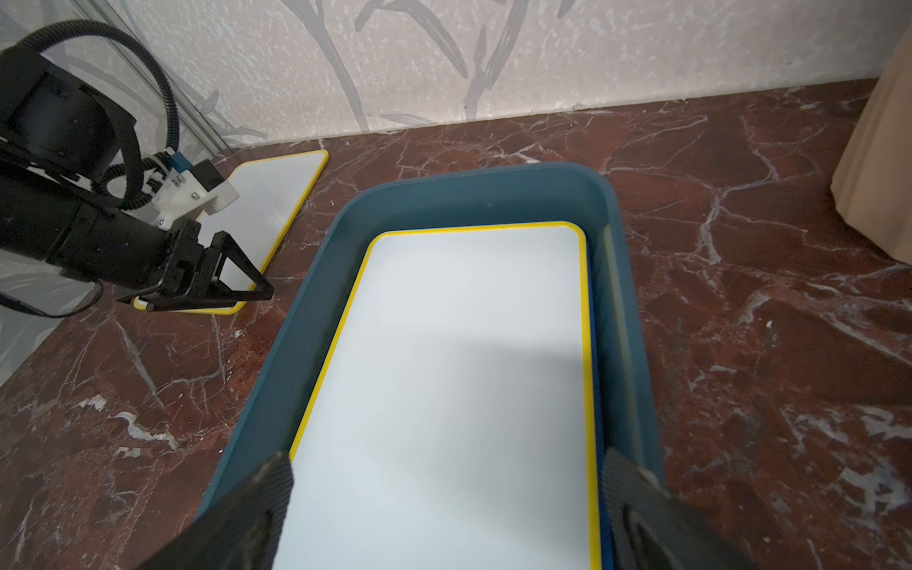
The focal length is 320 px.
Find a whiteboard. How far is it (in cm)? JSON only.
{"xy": [444, 448], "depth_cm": 22.1}
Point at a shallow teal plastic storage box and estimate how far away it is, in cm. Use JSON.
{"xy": [552, 191], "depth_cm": 28.3}
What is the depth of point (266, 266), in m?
0.42
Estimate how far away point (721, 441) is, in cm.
20.1
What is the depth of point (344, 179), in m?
0.49
